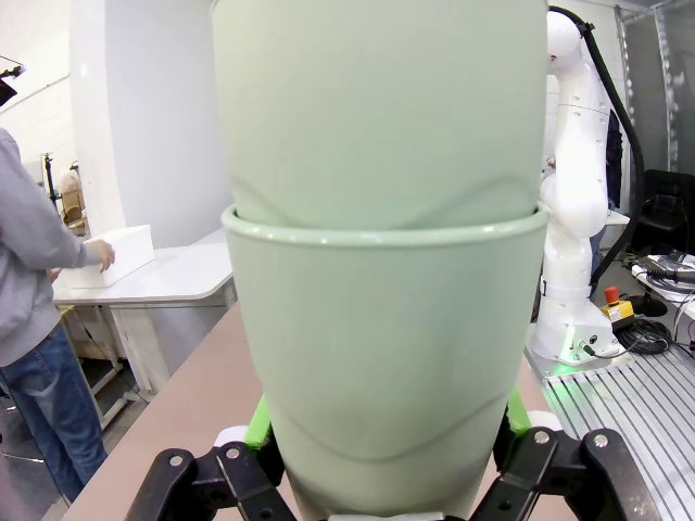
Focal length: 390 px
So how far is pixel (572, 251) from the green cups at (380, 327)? 784 millimeters.
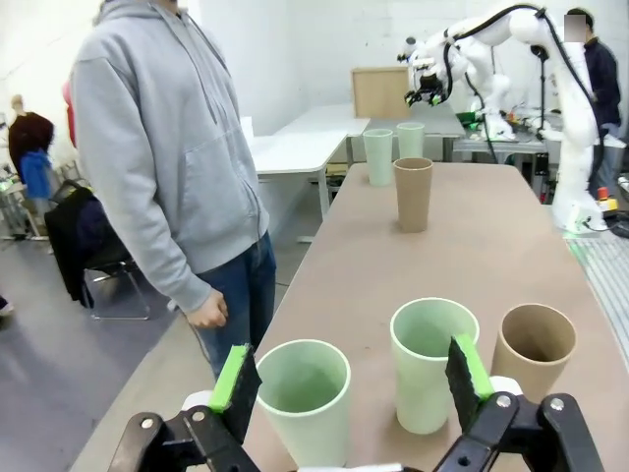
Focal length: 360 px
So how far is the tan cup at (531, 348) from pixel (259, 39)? 2845 millimeters.
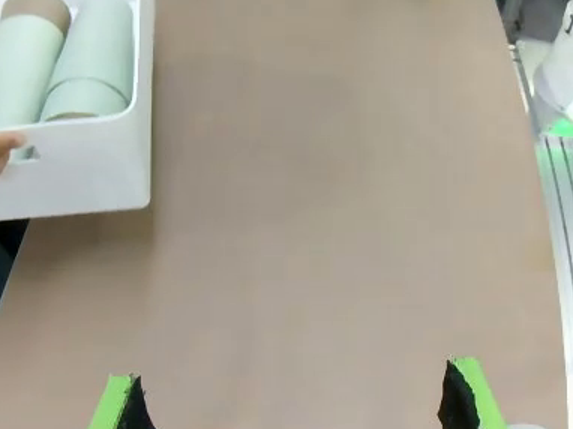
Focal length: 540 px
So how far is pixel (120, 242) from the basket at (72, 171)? 157 millimeters.
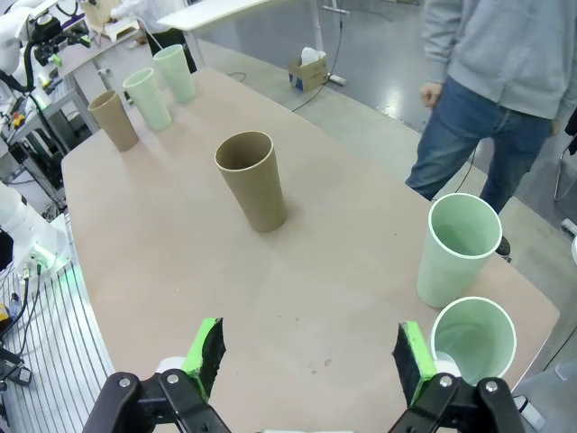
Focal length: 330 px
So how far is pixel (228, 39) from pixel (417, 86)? 2609 millimeters.
